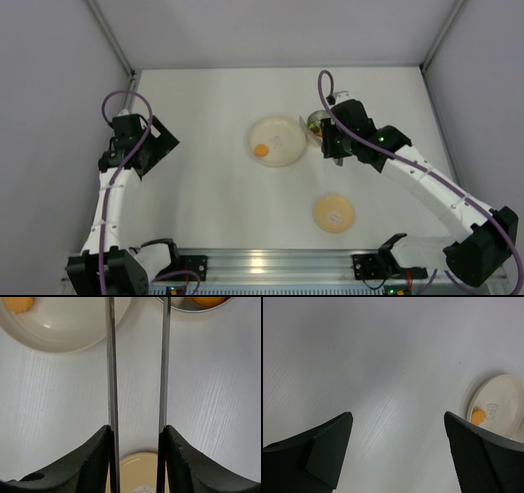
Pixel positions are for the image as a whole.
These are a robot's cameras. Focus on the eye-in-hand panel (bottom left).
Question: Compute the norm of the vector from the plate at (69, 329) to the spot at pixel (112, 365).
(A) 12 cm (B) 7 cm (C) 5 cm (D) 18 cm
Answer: B

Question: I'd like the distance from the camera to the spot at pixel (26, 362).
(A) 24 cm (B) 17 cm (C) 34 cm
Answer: C

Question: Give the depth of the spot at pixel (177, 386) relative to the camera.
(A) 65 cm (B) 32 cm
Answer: B

